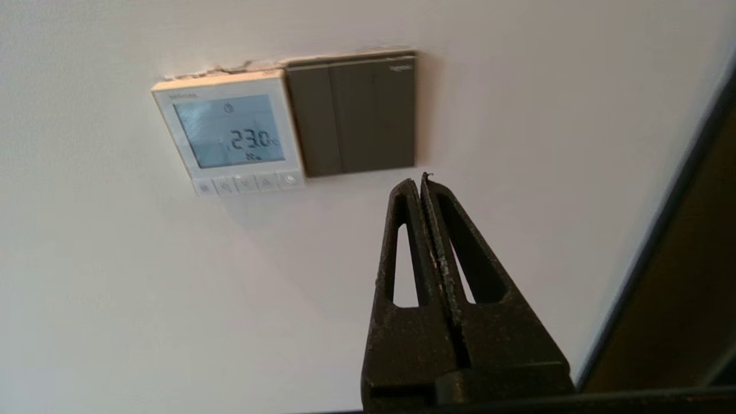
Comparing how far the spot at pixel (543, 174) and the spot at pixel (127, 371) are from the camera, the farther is the spot at pixel (127, 371).
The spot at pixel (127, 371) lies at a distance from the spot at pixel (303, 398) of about 19.6 centimetres.
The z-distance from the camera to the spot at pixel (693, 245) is 37.2 centimetres.
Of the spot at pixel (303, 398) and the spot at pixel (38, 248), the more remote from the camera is the spot at pixel (303, 398).
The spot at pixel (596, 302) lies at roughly 40.2 centimetres from the camera.
